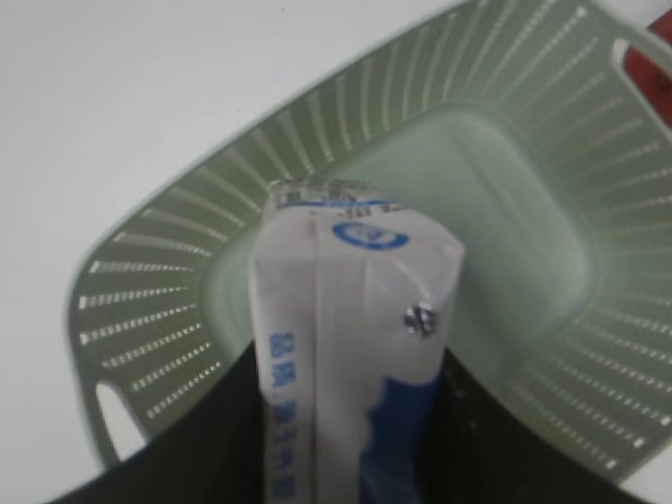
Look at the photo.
### Tell me the distance from the viewpoint to the point at 293,373. (Unit: millimetres) Tell me briefly.
The depth is 81mm.

### does the point at 364,360 exceed 200mm in distance from the camera
No.

### does the point at 143,275 sit closer to the lens than the point at 48,175 does
Yes.

### How far is the point at 293,373 away from the point at 97,166 in millimetres? Tell me briefly.
It's about 211mm.

